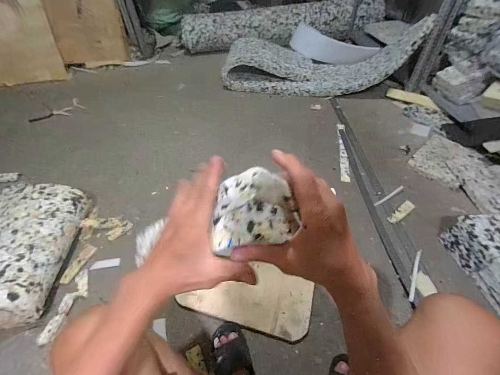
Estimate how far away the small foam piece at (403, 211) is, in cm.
98.8
